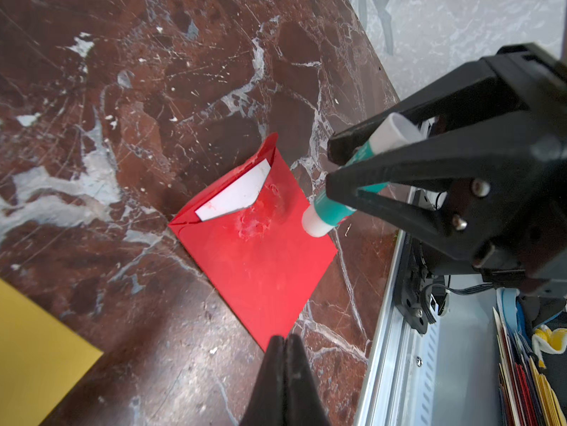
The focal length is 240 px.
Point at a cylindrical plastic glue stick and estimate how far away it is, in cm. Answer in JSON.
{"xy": [397, 132], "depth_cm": 10.7}
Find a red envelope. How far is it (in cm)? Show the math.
Position in the image: (264, 263)
Edges: (221, 178), (310, 295)
Size in pixels = sqrt((310 - 221)^2 + (295 - 178)^2) = 147 px
Real size ≈ 11.4 cm
Distance = focal length * real size / size in pixels = 240 * 11.4 / 147 = 18.6 cm
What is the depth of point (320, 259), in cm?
21.8
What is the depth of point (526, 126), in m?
0.08
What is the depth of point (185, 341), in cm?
13.5
